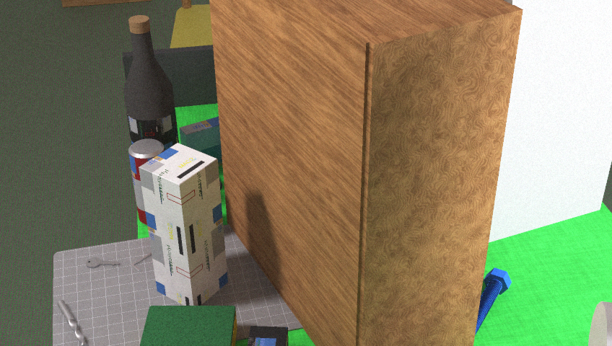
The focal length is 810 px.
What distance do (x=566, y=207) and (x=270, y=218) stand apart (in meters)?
0.49

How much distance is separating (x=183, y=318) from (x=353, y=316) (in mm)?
248

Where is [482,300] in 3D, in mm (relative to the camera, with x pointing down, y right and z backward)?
(172, 238, -1089)

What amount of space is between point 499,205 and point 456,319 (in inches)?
10.48

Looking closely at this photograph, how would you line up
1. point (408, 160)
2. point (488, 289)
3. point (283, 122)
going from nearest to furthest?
point (408, 160) < point (283, 122) < point (488, 289)

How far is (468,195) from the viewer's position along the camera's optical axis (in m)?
0.88

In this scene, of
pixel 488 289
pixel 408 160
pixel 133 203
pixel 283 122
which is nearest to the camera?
pixel 408 160

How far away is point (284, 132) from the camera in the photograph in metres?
0.95

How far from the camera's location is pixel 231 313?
104.8 cm

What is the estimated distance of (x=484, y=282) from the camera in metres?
1.14

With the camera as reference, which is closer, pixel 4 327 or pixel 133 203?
pixel 4 327

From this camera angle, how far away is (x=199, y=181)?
1022 millimetres

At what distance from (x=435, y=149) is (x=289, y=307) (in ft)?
1.27

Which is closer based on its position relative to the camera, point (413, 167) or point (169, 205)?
point (413, 167)

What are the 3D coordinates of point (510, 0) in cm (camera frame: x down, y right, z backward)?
(-21.6, 25.6, -101.0)

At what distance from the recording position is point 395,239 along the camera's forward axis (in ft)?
2.82

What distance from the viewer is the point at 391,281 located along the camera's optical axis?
0.89m

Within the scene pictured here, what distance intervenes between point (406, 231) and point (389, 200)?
55 millimetres

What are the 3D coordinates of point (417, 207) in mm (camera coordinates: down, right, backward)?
(36, 117, -850)

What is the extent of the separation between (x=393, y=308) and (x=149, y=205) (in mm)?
348

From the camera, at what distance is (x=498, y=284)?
1.12 metres

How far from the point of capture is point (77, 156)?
8.439 ft
